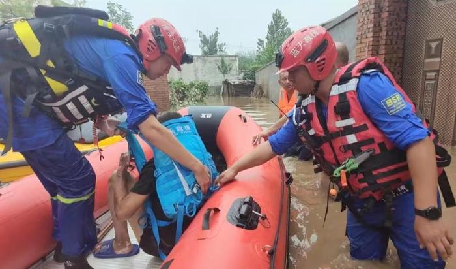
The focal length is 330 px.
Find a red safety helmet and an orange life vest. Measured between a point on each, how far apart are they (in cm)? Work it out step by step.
Red safety helmet: pixel (308, 52), depth ~ 130.5 cm
Orange life vest: pixel (357, 136), depth ~ 132.5 cm
Offset in the image plane ~ 39.0 cm
Depth offset = 132.5 - 130.5 = 2.0 cm
Straight-line distance = sqrt(offset in the image plane**2 + depth offset**2) = sqrt(39.0**2 + 2.0**2) = 39.1 cm
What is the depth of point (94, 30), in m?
1.367
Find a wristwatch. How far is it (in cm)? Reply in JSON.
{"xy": [429, 213], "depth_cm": 112.9}
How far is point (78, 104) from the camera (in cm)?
142.7
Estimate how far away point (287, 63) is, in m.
1.337
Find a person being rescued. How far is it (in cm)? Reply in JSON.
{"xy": [152, 192], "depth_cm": 157.6}
